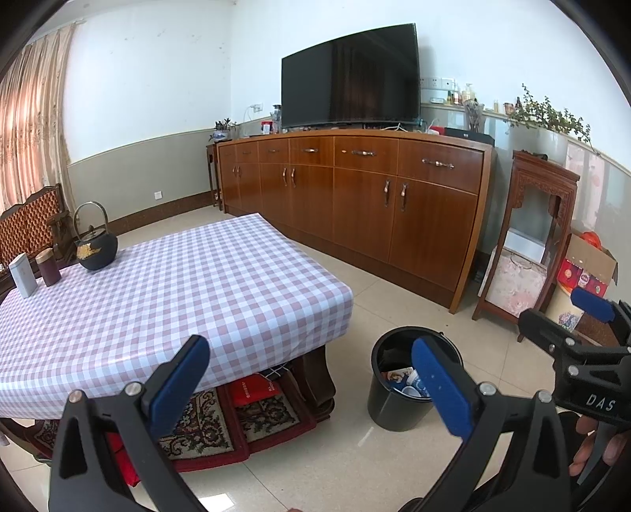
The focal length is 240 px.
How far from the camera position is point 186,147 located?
228.4 centimetres

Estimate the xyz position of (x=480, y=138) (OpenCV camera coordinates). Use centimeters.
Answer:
(70.0, -52.9, 69.1)

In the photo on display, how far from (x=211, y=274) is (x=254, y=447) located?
42.0 centimetres

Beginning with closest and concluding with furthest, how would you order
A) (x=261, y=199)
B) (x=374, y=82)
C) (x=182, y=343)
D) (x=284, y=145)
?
1. (x=182, y=343)
2. (x=374, y=82)
3. (x=284, y=145)
4. (x=261, y=199)

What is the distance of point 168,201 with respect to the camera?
2.405 m

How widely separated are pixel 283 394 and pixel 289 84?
6.651ft

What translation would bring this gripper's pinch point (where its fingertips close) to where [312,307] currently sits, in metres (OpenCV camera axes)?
(0.007, 0.026, 0.239)

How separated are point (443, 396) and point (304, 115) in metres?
1.887

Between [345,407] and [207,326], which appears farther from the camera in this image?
[345,407]

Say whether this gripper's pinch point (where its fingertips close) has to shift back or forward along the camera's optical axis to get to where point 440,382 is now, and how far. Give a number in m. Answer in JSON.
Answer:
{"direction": "back", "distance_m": 0.052}

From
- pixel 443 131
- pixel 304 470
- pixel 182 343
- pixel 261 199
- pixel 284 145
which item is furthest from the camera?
pixel 261 199

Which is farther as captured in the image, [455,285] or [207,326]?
[455,285]

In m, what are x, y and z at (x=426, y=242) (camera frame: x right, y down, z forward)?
(0.529, -0.114, 0.987)

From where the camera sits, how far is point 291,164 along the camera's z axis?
1.450m

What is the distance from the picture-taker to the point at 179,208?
8.297 feet

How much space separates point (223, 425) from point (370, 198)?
1.107 meters

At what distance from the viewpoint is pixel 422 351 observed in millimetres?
99

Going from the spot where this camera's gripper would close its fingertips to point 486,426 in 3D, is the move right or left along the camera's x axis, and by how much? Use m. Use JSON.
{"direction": "right", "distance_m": 0.055}

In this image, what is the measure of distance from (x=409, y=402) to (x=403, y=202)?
2.787 feet

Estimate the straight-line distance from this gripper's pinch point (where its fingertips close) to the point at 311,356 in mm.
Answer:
395

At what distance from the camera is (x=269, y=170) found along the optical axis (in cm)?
164.3

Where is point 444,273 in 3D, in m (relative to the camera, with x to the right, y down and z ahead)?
(0.614, 0.025, 0.969)

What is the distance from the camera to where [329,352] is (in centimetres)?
84.1

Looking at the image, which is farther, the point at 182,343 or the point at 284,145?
the point at 284,145

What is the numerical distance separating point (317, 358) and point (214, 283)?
271 millimetres

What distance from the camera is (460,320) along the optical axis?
93.5 centimetres

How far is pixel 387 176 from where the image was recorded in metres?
1.009
